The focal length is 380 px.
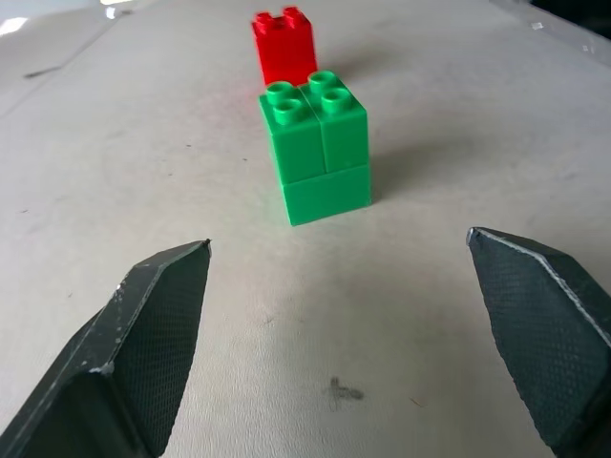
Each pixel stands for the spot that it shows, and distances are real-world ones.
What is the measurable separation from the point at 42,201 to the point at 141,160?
5.3 centimetres

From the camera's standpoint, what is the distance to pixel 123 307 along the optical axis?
66 millimetres

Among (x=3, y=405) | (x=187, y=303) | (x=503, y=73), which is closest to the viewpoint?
(x=187, y=303)

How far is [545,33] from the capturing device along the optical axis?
0.747ft

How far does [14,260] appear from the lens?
16.2 centimetres

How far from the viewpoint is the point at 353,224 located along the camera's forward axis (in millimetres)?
150

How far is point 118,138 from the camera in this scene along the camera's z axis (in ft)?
0.733

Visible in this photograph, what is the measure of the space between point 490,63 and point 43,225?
253mm

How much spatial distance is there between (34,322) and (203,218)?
0.073m

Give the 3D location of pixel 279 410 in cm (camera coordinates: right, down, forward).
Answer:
(-0.8, 5.0, 10.4)

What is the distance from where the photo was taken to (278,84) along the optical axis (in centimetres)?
14.4

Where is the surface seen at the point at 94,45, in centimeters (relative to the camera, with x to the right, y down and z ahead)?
(-20.9, -18.3, 36.5)

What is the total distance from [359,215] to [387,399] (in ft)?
0.242

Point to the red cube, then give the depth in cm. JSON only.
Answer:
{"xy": [284, 46], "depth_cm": 20.6}

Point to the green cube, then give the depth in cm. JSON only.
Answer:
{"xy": [319, 151], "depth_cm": 13.5}

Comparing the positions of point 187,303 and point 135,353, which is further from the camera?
point 187,303

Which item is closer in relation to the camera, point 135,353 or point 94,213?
point 135,353

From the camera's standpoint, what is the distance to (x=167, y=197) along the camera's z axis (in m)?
0.178

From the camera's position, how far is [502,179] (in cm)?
15.2
